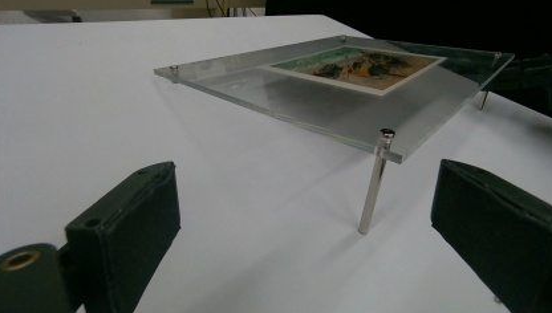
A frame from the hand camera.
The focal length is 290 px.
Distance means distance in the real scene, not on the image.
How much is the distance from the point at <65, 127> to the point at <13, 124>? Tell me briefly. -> I get 3.3 centimeters.
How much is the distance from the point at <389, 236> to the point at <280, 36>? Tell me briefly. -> I get 35.8 centimeters.
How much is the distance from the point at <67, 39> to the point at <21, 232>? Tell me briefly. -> I get 26.0 centimeters.
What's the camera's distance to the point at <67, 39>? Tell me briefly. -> It's roughly 31.3 centimeters from the lens.
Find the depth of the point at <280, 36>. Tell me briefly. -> Somewhere near 44.3 centimeters.
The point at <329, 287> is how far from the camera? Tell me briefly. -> 15.0 centimeters from the camera.
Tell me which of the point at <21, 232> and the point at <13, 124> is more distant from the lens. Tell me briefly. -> The point at <13, 124> is the farther one.
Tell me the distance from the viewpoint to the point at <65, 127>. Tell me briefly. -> Approximately 20.5 centimeters.
